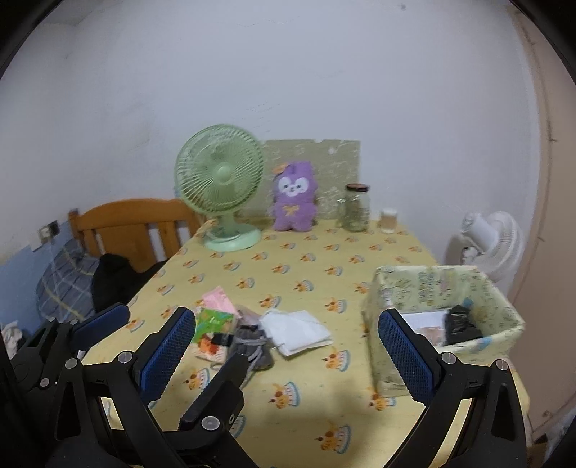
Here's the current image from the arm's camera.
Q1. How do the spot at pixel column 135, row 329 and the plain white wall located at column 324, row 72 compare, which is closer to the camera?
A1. The nearer to the camera, of the spot at pixel column 135, row 329 and the plain white wall located at column 324, row 72, is the spot at pixel column 135, row 329.

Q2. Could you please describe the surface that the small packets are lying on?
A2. A table with a patterned pale yellow cover.

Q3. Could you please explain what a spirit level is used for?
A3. A spirit level is used to check whether a surface is perfectly horizontal or vertical.

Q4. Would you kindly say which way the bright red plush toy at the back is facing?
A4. The plush toy is purple, facing the camera.

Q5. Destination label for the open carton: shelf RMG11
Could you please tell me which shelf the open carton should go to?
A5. The open carton should go to shelf RMG11.

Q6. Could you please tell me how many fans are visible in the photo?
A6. There are two fans visible.

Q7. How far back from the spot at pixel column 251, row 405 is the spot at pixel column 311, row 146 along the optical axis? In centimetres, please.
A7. The spot at pixel column 311, row 146 is more remote from the camera than the spot at pixel column 251, row 405 by 46.0 cm.

